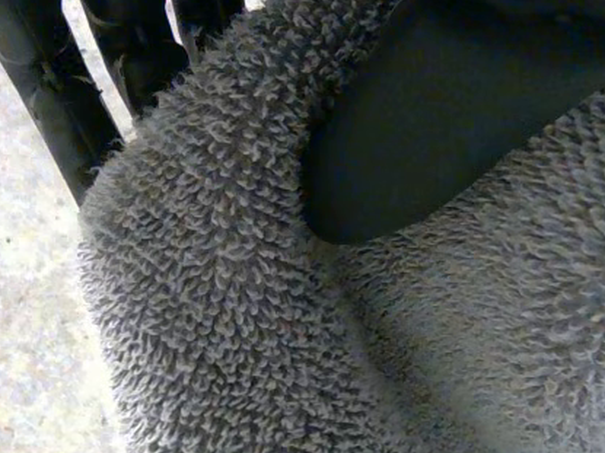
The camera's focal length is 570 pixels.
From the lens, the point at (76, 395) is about 0.627 m away.
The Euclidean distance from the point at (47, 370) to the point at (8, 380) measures 0.040 m.
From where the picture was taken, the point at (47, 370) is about 0.619 m away.
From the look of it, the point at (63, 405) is 0.620 m from the camera.
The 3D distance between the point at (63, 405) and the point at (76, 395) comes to 0.017 m.
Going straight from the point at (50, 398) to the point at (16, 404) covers 0.034 m.
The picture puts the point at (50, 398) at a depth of 0.616 m.
